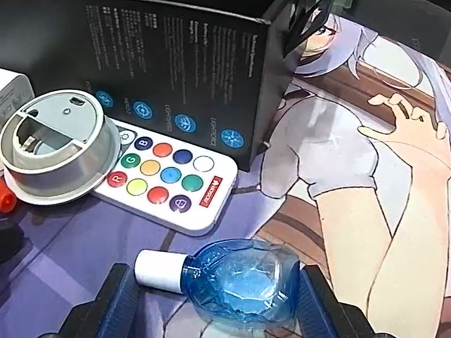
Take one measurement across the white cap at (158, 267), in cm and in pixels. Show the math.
Physical size: about 1.3 cm
Edge pixels: (156, 288), (161, 252)
Apparent size = sqrt((161 - 156)^2 + (288 - 252)^2) = 36 px
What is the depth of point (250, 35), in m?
0.109
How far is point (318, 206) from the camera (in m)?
0.151
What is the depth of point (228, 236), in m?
0.141
